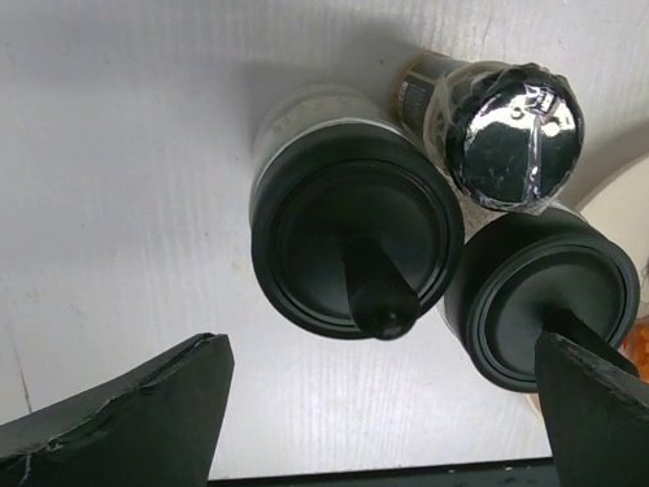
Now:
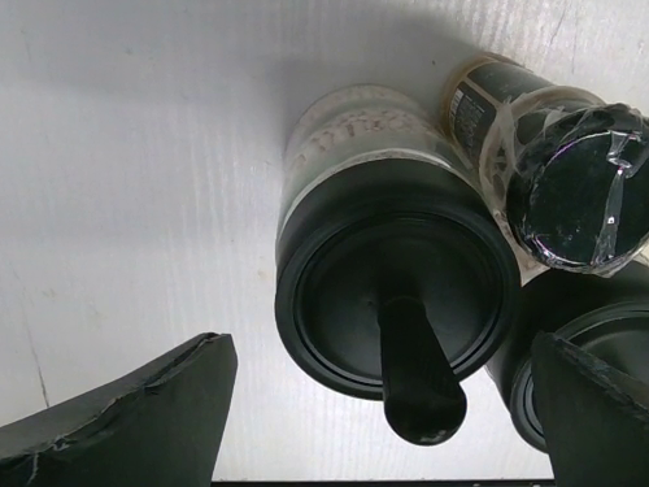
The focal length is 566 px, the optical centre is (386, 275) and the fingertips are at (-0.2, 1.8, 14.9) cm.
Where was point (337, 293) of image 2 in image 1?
[305, 240]
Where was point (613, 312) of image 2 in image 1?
[546, 247]
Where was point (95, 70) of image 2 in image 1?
[75, 77]
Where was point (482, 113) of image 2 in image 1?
[423, 93]
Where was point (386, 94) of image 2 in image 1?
[340, 87]
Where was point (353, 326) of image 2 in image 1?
[322, 269]
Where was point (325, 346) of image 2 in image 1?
[299, 291]
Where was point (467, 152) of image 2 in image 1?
[415, 131]
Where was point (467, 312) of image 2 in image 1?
[421, 250]
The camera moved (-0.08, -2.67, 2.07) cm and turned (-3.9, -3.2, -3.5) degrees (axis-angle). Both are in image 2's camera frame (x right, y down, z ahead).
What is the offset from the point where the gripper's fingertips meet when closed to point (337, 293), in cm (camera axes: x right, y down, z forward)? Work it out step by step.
Match in image 1: (305, 240)
Lens distortion: small
Without the rotation = (305, 240) rotated by (3.9, 3.2, 3.5) degrees = (340, 198)
Shift in y = 198 - 293 = -95 px
Pixels from centre = 198 - 275 = -77 px
Depth = (focal length * move down - pixels from centre * move ahead) / shift = (566 * (-2.67) - (-77) * 2.07) / (-95) = (-1511.22 - (-159.39)) / (-95) = -1351.83 / (-95) = 14.2 cm
Right of the camera = (x - centre x) * depth / focal length = (337 - 386) * 14.2 / 566 = -1.2 cm
Down from the camera = (y - centre y) * depth / focal length = (293 - 275) * 14.2 / 566 = 0.5 cm
Offset = (right, down, depth) - fingertips = (-1.2, 0.5, 14.2) - (-0.2, 1.8, 14.9) = (-1.0, -1.3, -0.7) cm
Between the fingers? maybe
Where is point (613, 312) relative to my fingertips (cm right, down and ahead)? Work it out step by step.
Match in image 1: (546, 247)
Lens distortion: small
Without the rotation = (546, 247) rotated by (3.9, 3.2, 3.5) degrees = (584, 218)
Shift in y = 218 - 312 = -94 px
Pixels from centre = 218 - 275 = -57 px
Depth = (focal length * move down - pixels from centre * move ahead) / shift = (566 * (-2.67) - (-57) * 2.07) / (-94) = (-1511.22 - (-117.99)) / (-94) = -1393.23 / (-94) = 14.8 cm
Right of the camera = (x - centre x) * depth / focal length = (613 - 386) * 14.8 / 566 = 5.9 cm
Down from the camera = (y - centre y) * depth / focal length = (312 - 275) * 14.8 / 566 = 1.0 cm
Offset = (right, down, depth) - fingertips = (5.9, 1.0, 14.8) - (-0.2, 1.8, 14.9) = (6.1, -0.8, -0.1) cm
Between the fingers? no
